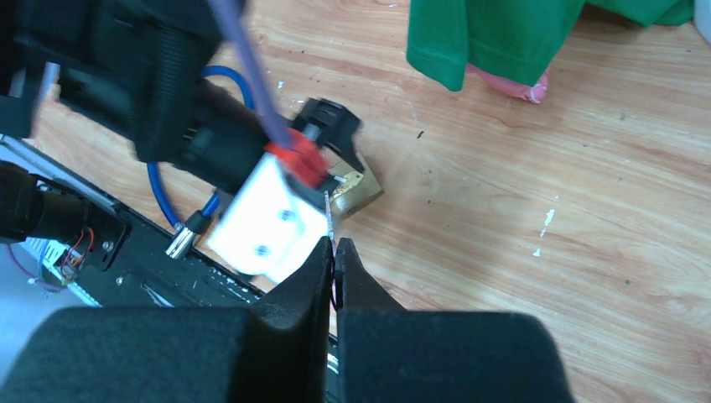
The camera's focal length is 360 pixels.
(1) How far apart are pixel [446, 372] and pixel [589, 55] in real space, point to point?
[A] 38.3 cm
[B] 59.8 cm
Solution: A
(2) How far does the camera sit from pixel [519, 240]?
[A] 18.8 cm
[B] 82.0 cm
[C] 30.7 cm
[D] 50.1 cm
Solution: C
(3) Depth to pixel [589, 55], please.
[A] 98.2 cm
[B] 56.1 cm
[C] 32.1 cm
Solution: C
(4) how about pixel [582, 254], is it farther than 20 cm from the camera
[A] No
[B] Yes
Solution: B
(5) Pixel [635, 342] — depth?
[A] 12.2 cm
[B] 26.3 cm
[C] 56.8 cm
[D] 122.3 cm
Solution: B
(6) Compute the norm of the vector from pixel [519, 240] to pixel [391, 54].
[A] 23.6 cm
[B] 49.8 cm
Solution: A
